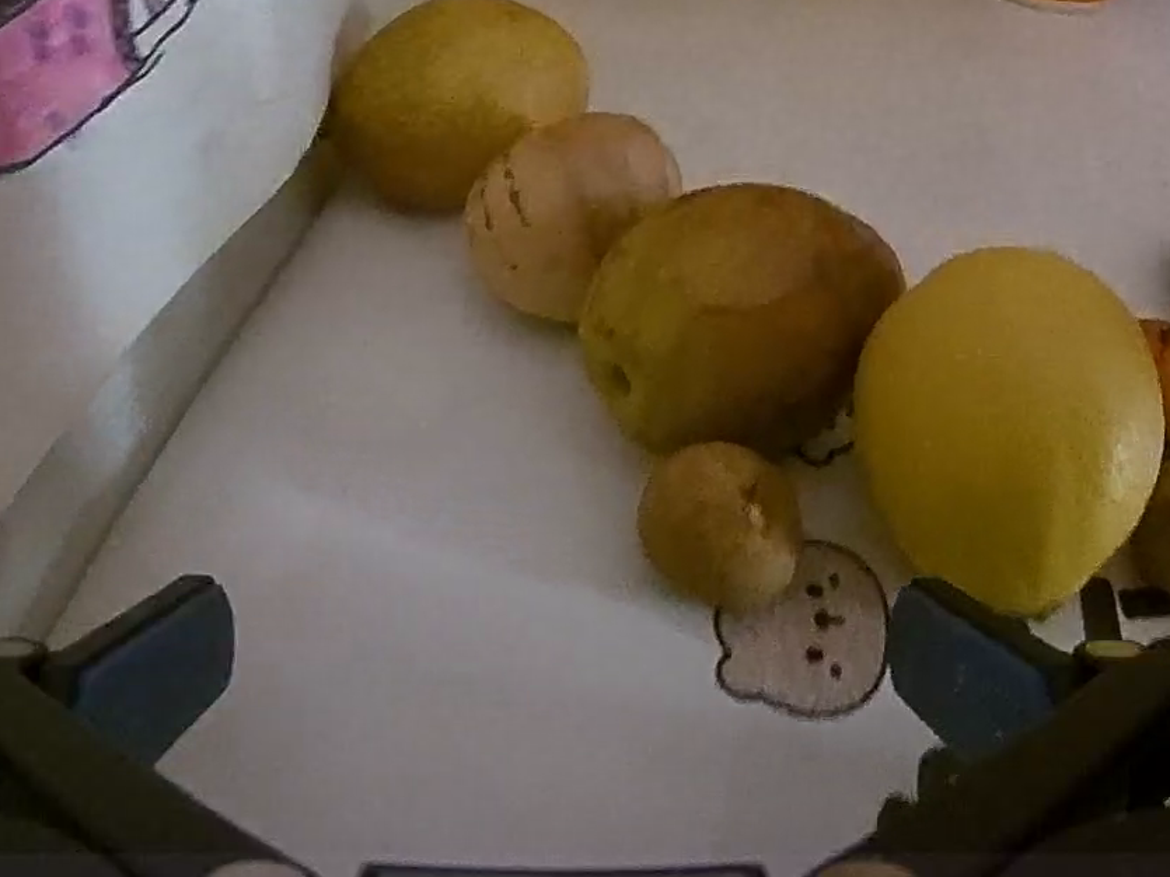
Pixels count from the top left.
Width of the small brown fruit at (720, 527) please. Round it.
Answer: Approximately 3 centimetres
